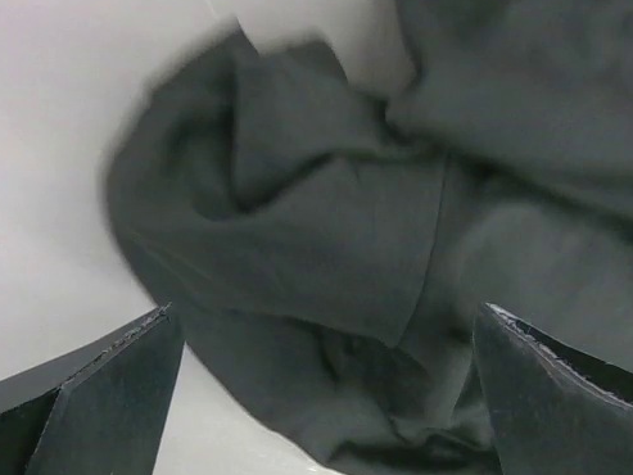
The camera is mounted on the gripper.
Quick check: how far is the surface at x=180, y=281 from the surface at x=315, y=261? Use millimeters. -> Best guess: 63mm.
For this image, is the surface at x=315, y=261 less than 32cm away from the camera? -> Yes
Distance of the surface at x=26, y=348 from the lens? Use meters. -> Roughly 0.204m.
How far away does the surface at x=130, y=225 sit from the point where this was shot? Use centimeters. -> The camera is 17.7cm from the surface at x=130, y=225.
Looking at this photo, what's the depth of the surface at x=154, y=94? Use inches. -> The surface at x=154, y=94 sits about 7.8in away.
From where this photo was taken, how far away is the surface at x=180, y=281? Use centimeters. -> Somewhere near 19.4cm.
